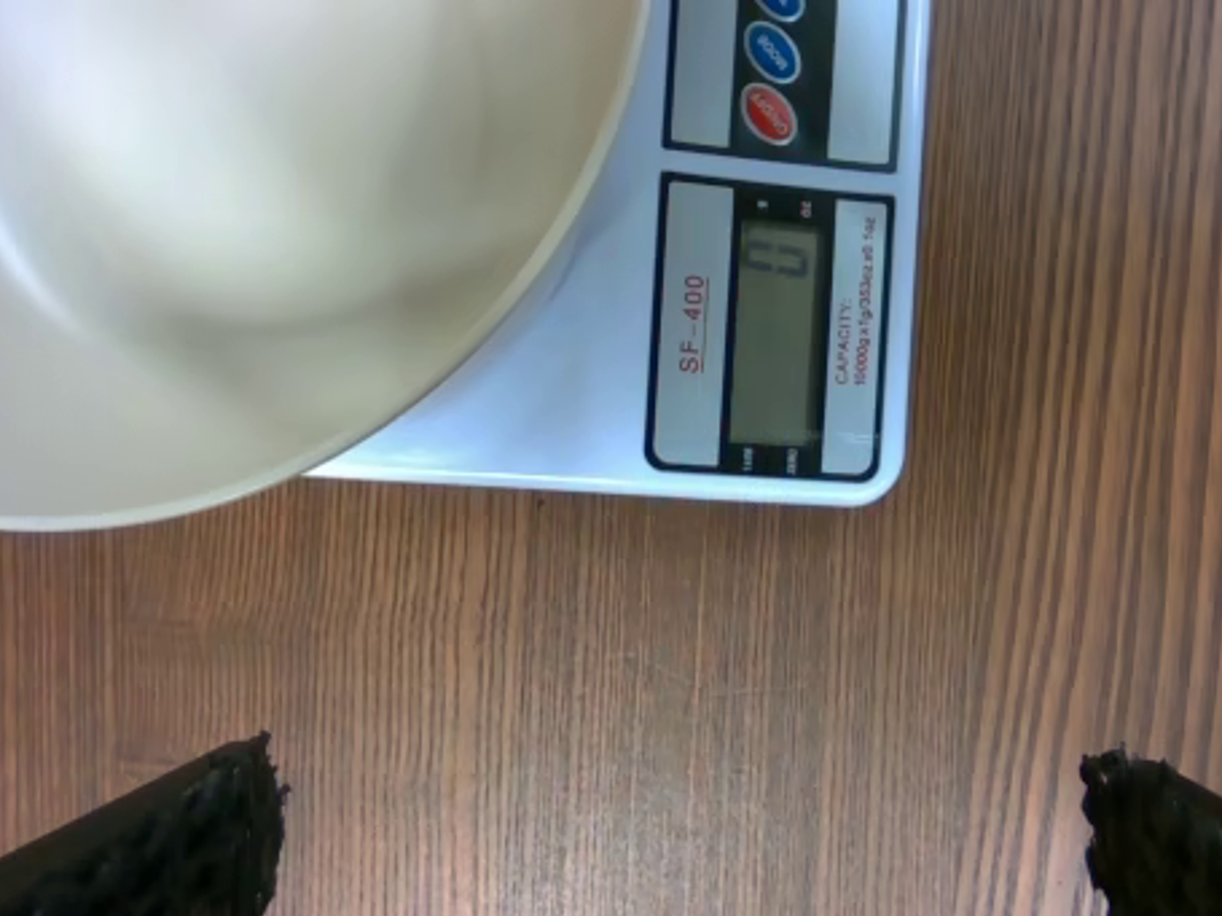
### Estimate the display's real width, not how big it looks in the image. No need to be exact.
2 cm wide.

### What is the maximum extent of the display? No need to be exact.
5 cm, roughly.

